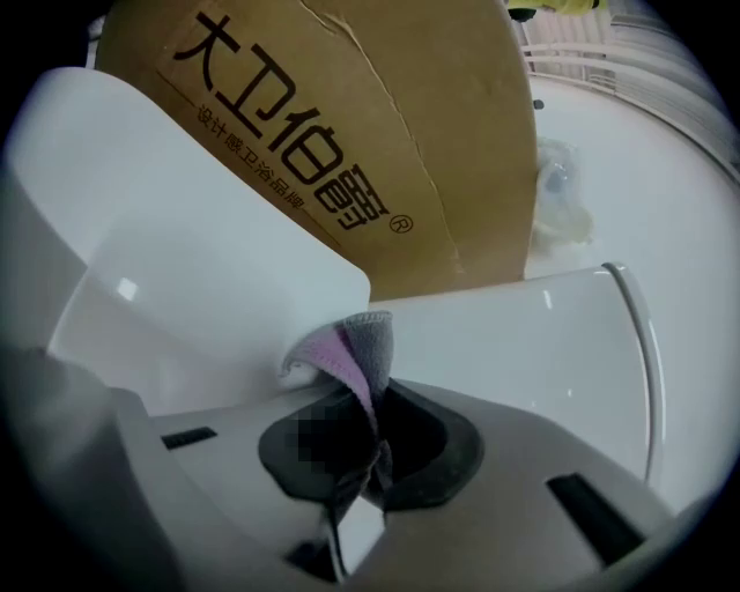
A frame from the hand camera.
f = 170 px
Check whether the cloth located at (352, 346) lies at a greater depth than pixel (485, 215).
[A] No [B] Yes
A

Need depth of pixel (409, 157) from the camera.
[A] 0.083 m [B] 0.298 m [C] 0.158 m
C

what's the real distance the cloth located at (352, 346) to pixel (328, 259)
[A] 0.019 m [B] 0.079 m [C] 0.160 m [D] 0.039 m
B

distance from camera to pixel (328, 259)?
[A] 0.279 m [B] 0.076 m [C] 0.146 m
C

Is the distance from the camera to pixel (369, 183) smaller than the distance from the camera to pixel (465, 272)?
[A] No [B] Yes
B

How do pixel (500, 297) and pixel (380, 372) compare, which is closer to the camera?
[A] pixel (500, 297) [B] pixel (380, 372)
B

